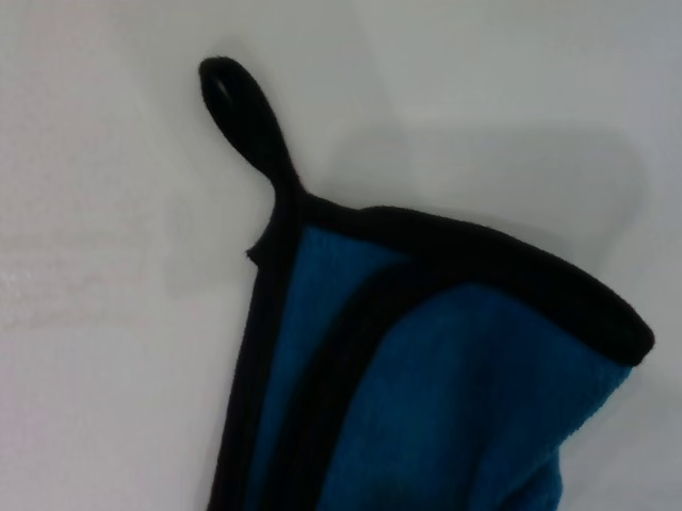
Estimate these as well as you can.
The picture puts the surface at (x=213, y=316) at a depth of 18.7 cm.
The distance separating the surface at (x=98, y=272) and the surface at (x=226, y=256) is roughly 3.4 cm.
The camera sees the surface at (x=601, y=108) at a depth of 21.7 cm.
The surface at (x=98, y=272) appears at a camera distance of 17.7 cm.
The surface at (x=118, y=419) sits 18.2 cm from the camera.
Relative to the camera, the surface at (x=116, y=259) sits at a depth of 17.8 cm.
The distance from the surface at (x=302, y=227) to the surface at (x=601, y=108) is 11.0 cm.
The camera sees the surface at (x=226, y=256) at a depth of 18.6 cm.
